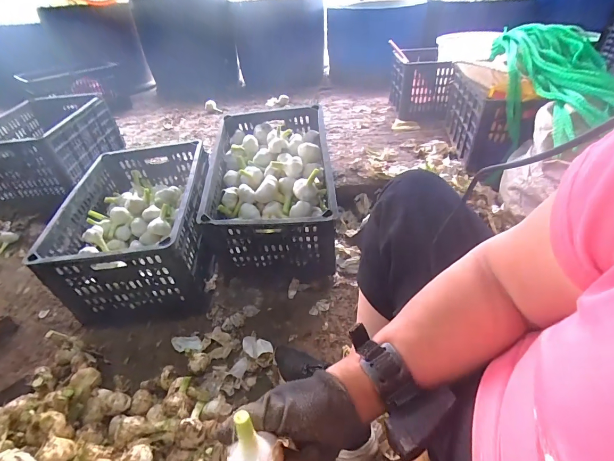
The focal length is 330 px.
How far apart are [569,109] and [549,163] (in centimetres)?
14.6

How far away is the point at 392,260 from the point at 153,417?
49.3cm

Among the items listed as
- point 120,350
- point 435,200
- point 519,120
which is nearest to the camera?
point 435,200

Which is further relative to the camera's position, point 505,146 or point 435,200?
point 505,146

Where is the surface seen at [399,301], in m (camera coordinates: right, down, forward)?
(0.131, 0.101, 0.472)

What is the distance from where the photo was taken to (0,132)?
3.615ft

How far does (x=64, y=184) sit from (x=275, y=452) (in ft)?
3.658

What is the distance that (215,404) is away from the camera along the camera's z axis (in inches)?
22.97

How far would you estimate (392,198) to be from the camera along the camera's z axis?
1.631 feet

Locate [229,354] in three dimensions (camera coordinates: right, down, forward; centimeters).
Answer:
(-16.5, 26.4, 70.7)

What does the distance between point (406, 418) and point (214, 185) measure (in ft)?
2.159

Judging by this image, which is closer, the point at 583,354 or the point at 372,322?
the point at 583,354

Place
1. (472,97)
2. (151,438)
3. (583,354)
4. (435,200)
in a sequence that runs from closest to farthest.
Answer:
1. (583,354)
2. (435,200)
3. (151,438)
4. (472,97)

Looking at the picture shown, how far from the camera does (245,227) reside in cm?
70.0

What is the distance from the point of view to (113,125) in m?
1.301

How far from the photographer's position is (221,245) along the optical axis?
30.35 inches

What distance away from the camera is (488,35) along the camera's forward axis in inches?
61.54

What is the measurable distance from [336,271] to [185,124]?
3.632 feet

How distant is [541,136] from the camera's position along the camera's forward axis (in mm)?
737

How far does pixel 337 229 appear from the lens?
1.002m

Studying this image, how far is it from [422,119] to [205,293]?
1.138 metres

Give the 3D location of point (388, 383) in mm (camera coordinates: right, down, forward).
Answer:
(75, 141, 308)

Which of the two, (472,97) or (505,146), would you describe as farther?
(472,97)
